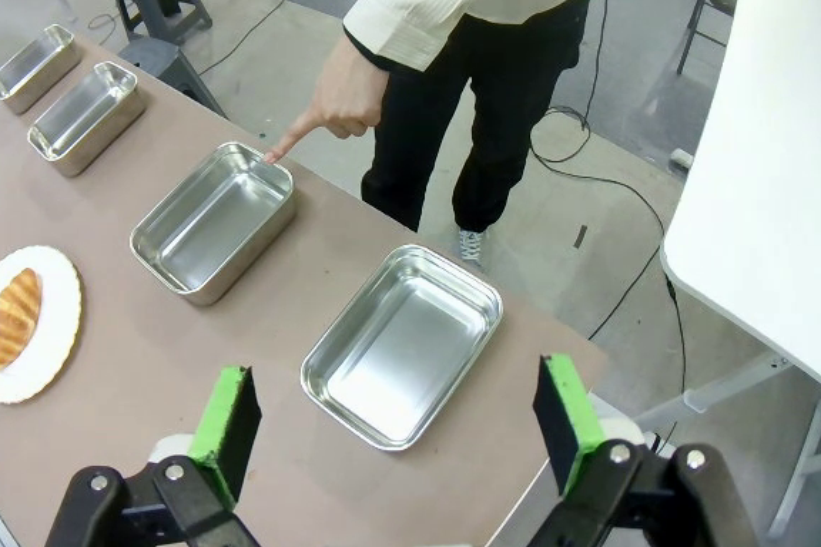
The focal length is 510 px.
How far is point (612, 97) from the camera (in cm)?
183.5
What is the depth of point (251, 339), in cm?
53.7
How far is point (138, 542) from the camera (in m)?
0.088
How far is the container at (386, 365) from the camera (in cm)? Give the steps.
Actual size ≈ 13.4 cm
Edges: (349, 304), (456, 385)
Size in the image = √((456 - 349)² + (385 - 304)²) = 134 px
Depth = focal length × actual size / size in the image = 510 × 13.4 / 134 = 51.0 cm
